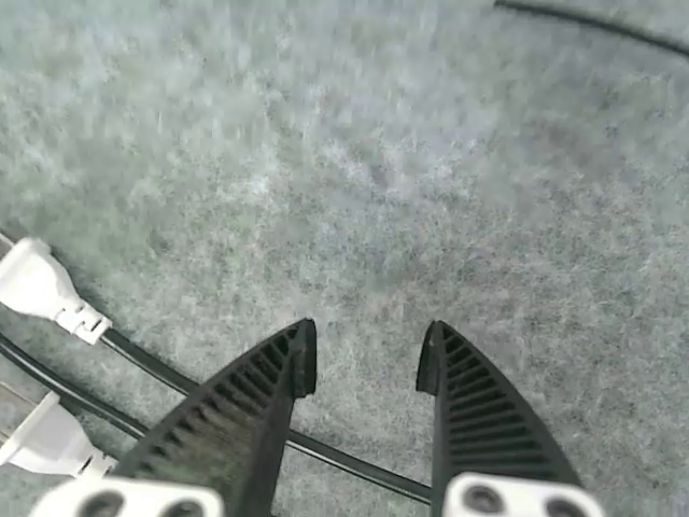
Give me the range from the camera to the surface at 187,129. 0.172 meters.
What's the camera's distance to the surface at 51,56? 0.170 meters or so.
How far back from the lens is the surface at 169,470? Maybe 0.076 meters.
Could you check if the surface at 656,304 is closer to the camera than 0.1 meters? No.
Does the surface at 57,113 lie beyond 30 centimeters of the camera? No.
